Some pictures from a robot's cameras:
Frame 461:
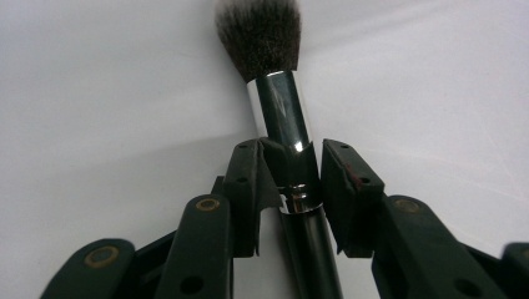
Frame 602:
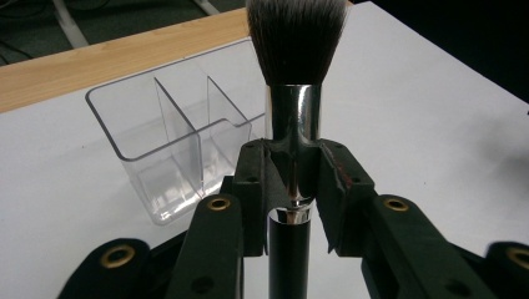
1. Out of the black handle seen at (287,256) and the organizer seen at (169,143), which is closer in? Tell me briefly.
Going with the black handle.
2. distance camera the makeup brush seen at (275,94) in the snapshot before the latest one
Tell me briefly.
About 0.084 m.
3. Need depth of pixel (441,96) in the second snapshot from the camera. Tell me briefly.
Around 0.385 m.
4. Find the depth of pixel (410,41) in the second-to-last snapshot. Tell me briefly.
It's about 0.126 m away.
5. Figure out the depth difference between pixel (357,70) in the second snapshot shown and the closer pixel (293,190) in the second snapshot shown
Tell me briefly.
Pixel (357,70) in the second snapshot shown is 0.303 m farther back.
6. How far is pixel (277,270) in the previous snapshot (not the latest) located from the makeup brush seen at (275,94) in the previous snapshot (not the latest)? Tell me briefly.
Approximately 0.074 m.
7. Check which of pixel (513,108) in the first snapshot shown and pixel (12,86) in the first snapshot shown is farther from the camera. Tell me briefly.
It would be pixel (513,108) in the first snapshot shown.
